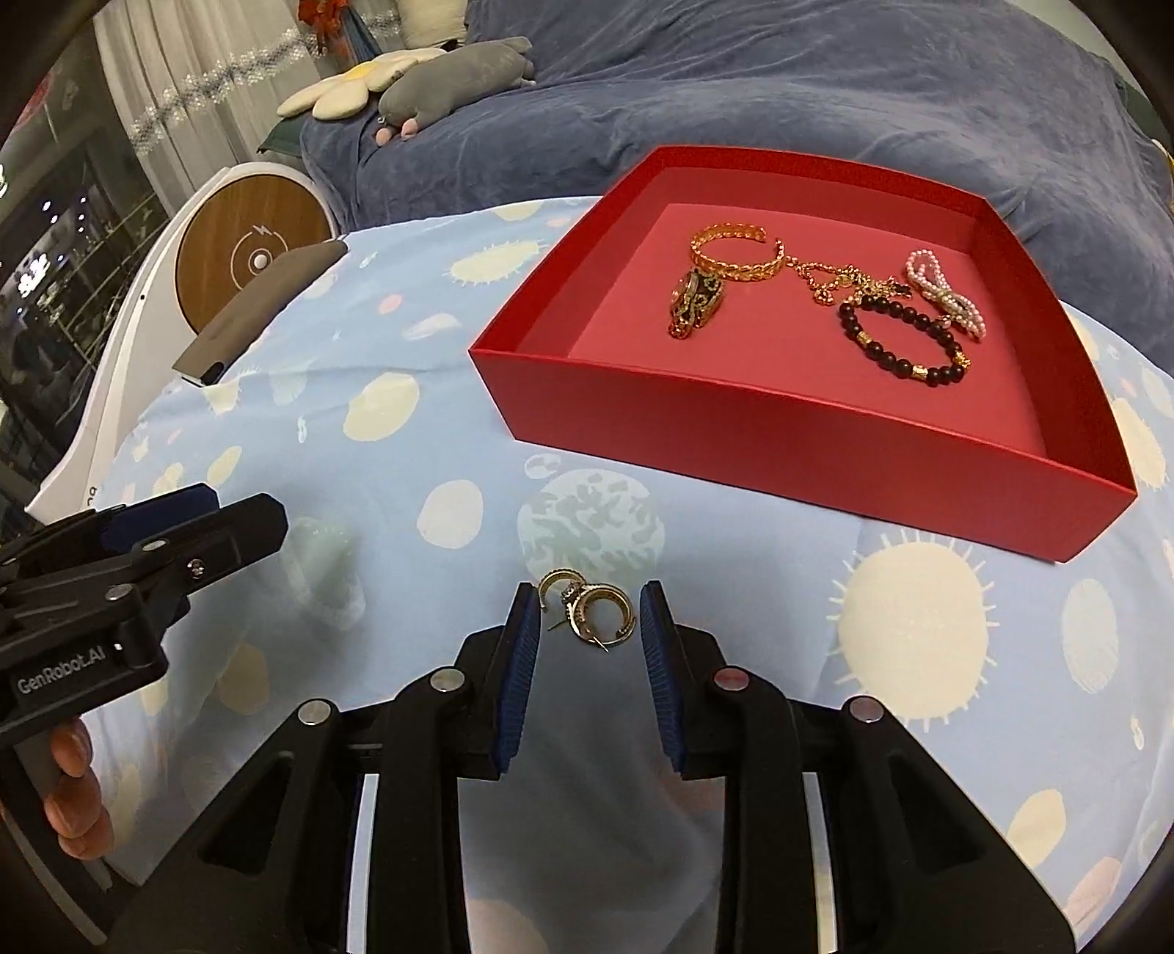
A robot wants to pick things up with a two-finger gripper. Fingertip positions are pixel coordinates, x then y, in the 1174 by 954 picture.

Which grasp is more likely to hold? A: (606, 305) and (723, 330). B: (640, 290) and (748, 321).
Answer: B

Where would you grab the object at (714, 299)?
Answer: [[637, 292], [752, 318]]

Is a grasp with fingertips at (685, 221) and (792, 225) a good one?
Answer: No

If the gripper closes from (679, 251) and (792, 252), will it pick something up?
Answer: Yes

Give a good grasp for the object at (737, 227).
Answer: [[674, 249], [801, 258]]

